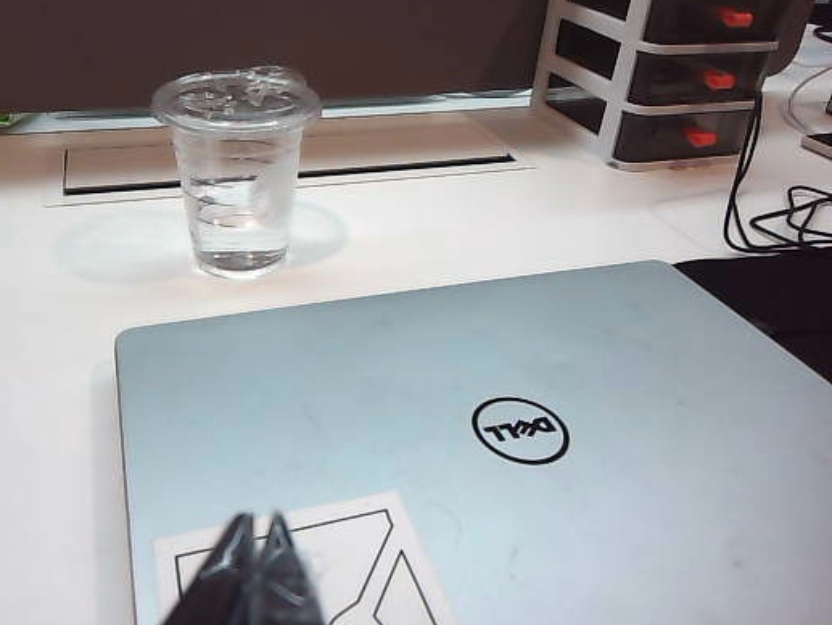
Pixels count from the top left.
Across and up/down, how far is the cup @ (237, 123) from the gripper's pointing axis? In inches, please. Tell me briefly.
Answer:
Go 1.7 in left and 1.9 in down.
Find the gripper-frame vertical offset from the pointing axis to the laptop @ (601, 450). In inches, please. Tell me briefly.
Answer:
Move 5.5 in down.
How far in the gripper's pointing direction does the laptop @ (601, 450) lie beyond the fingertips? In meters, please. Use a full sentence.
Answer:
The fingertips would draw even with the laptop @ (601, 450) after a forward move of 0.162 m.
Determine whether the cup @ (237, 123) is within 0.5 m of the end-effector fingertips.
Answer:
Yes.
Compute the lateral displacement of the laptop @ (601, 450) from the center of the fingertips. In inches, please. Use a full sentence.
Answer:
The left/right displacement of the laptop @ (601, 450) relative to the tool tip is 4.7 in right.
